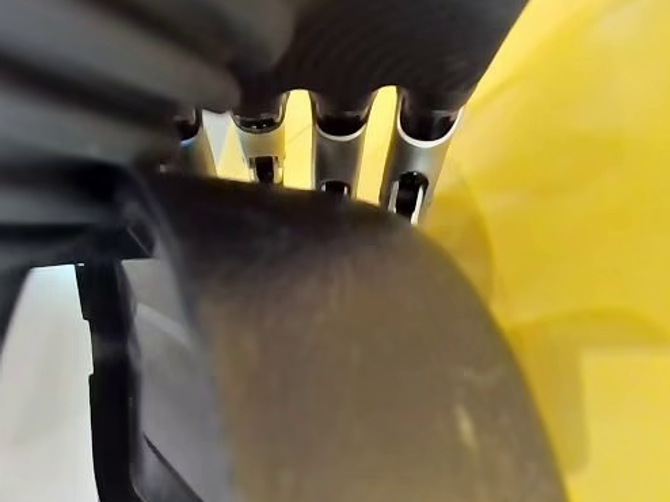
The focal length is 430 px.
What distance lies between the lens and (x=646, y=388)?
0.138 meters

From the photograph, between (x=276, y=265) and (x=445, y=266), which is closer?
(x=276, y=265)

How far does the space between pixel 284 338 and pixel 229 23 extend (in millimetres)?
47

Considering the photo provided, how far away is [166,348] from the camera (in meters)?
0.122

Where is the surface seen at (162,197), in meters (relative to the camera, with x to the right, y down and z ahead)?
(-0.028, -0.009, 0.069)

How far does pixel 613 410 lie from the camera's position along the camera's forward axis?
14.3 cm

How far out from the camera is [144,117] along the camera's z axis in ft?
0.227

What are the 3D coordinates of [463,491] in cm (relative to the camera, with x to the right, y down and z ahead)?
(2.0, 3.8, 6.6)

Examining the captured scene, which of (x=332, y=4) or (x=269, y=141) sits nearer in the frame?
(x=332, y=4)

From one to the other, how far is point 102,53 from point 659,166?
169mm

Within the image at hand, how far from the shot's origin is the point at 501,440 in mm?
75

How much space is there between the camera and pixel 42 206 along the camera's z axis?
70 millimetres

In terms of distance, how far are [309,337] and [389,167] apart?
80 millimetres

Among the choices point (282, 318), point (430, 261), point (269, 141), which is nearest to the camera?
point (282, 318)

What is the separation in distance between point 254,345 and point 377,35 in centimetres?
5.6

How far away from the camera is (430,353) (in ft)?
0.251

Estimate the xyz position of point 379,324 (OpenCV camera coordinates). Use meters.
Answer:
(0.008, 0.013, 0.074)

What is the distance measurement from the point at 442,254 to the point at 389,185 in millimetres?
46

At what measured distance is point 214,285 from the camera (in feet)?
0.205

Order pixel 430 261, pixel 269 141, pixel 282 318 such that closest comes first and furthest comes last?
pixel 282 318, pixel 430 261, pixel 269 141

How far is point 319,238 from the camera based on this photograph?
7.7 centimetres

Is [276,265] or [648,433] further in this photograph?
[648,433]
